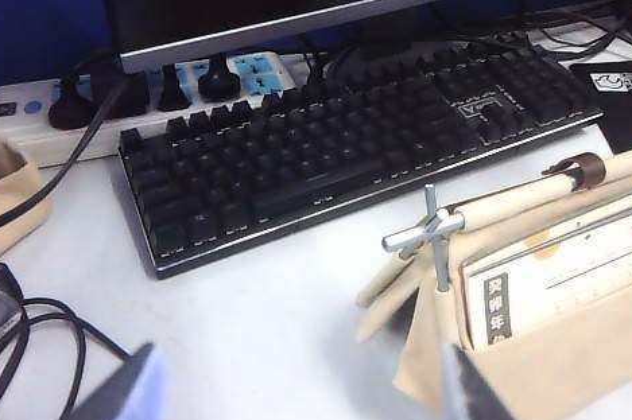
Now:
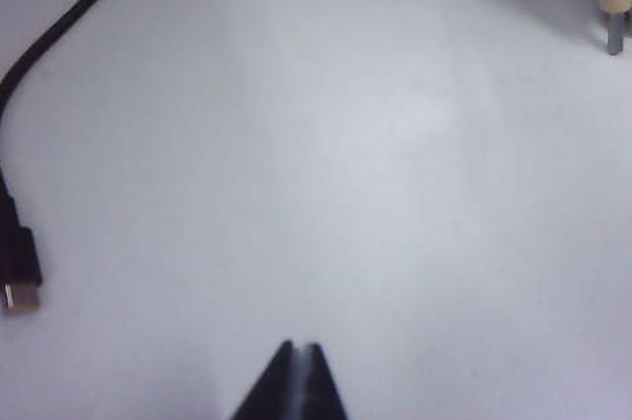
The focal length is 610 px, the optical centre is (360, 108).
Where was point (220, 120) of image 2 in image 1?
out of view
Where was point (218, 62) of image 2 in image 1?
out of view
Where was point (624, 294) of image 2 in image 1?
out of view
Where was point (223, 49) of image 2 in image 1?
out of view
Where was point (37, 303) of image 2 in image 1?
out of view
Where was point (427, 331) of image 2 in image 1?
out of view
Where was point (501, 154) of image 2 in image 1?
out of view
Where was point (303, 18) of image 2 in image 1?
out of view
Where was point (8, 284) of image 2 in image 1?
out of view
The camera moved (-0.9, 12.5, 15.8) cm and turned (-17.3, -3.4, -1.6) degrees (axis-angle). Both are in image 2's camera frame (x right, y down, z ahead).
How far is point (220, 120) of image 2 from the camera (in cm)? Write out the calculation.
Match in image 1: out of view, so can't triangulate
Depth ≈ 19.6 cm
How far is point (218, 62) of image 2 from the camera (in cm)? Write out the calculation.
Match in image 1: out of view, so can't triangulate
Depth ≈ 21.0 cm
